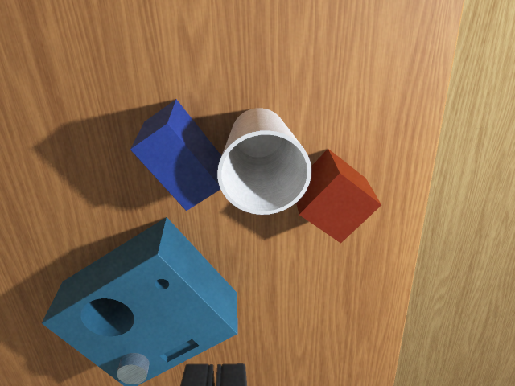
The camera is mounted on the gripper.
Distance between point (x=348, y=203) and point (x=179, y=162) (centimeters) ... 15 centimeters
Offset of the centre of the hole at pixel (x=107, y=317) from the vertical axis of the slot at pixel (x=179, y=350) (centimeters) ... 8 centimeters
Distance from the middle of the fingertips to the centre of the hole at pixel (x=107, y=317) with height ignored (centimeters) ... 24 centimeters
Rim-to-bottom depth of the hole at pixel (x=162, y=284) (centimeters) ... 1 centimeter
